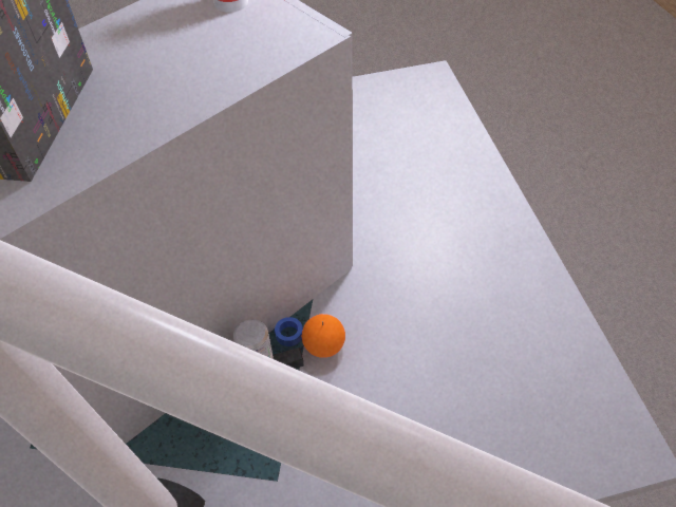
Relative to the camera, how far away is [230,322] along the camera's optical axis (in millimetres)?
1078

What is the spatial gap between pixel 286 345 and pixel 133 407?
27.3 centimetres

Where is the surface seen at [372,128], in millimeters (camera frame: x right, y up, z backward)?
(76, 278, -1509)

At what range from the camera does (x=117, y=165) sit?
0.738 metres

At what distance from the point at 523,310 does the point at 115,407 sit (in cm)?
69.9

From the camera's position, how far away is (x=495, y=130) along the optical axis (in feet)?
9.322

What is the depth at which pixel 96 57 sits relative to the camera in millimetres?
858

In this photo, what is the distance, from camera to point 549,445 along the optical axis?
1.054 metres

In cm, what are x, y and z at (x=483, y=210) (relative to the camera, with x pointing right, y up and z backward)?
(28.9, 8.5, -135.3)

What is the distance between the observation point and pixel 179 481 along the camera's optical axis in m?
1.030

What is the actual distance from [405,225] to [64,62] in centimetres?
73.2

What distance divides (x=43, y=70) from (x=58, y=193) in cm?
13.7

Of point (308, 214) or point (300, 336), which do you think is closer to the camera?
point (308, 214)

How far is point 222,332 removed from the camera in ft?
3.533

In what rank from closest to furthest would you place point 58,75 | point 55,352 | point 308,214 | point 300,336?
point 55,352 → point 58,75 → point 308,214 → point 300,336

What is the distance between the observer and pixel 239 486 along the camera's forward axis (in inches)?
40.29

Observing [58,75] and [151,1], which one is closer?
[58,75]

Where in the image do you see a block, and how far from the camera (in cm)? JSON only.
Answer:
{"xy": [290, 358], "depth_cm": 112.8}
